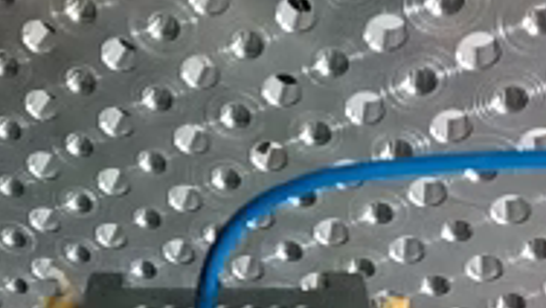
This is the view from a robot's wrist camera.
- How far away from the viewer does the spot at <367, 245> sit in cm?
- That's 23.2 cm.
- What's the distance to the spot at <286, 1> from the camera position in cm?
- I'd estimate 19.8 cm.
- How far is the spot at <515, 248> from me, looking through this camera in cm?
- Maybe 22.5 cm.
- Quick one: the spot at <535, 53> or the spot at <65, 225>, which is farther out from the camera?
- The spot at <65, 225> is more distant.
